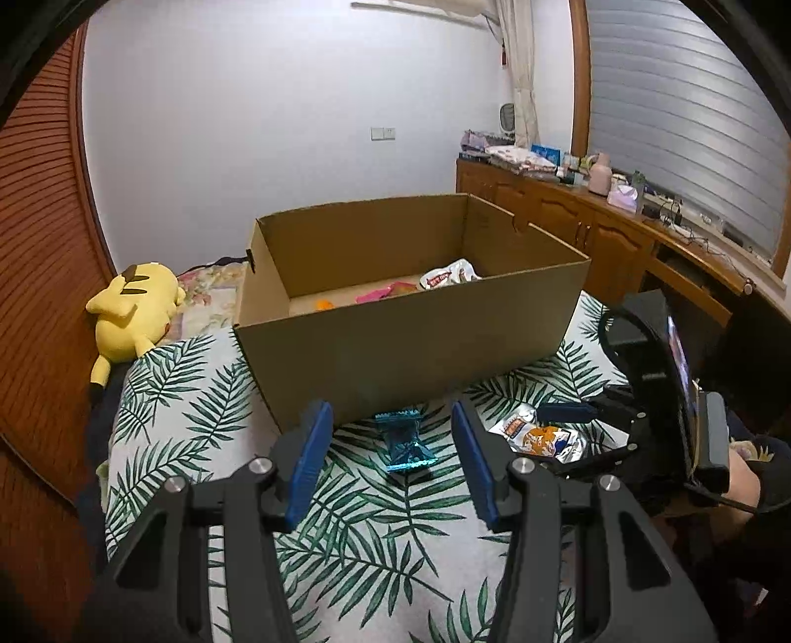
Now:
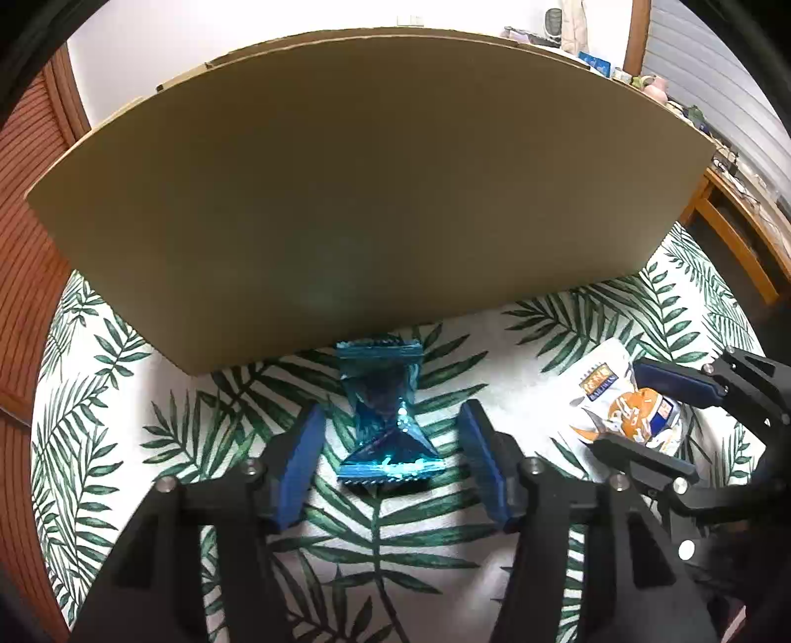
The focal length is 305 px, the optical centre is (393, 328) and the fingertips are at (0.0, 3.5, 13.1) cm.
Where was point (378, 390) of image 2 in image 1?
[400, 434]
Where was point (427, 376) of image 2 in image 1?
[424, 427]
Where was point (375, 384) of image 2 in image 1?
[399, 431]
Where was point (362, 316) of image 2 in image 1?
[387, 400]
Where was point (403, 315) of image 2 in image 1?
[406, 396]
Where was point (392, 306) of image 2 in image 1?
[399, 390]
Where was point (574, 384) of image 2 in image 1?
[502, 430]
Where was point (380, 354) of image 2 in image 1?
[398, 419]
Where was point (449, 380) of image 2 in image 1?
[435, 428]
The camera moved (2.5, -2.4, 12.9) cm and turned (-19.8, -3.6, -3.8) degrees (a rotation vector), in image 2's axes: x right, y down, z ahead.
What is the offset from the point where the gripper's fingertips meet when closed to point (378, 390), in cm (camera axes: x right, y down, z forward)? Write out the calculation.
In image 1: (400, 434)
Lens distortion: too large to triangulate
Depth by eye ≈ 12.2 cm
Right of the camera = (x - centre x) × depth / focal length = (378 - 393) × 12.2 / 305 = -0.6 cm
Down from the camera = (y - centre y) × depth / focal length = (390 - 328) × 12.2 / 305 = 2.5 cm
From the fingertips = (right, down, depth) - fingertips = (-0.6, 2.5, 12.2) - (0.0, 3.5, 13.1) = (-0.6, -1.0, -0.9) cm
Between the fingers? maybe
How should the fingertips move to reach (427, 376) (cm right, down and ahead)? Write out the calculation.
In image 1: (424, 427)
Lens distortion: too large to triangulate
Depth by eye ≈ 13.5 cm
Right of the camera = (x - centre x) × depth / focal length = (427 - 393) × 13.5 / 305 = 1.5 cm
Down from the camera = (y - centre y) × depth / focal length = (376 - 328) × 13.5 / 305 = 2.1 cm
From the fingertips = (right, down, depth) - fingertips = (1.5, 2.1, 13.5) - (0.0, 3.5, 13.1) = (1.5, -1.4, 0.4) cm
Between the fingers? maybe
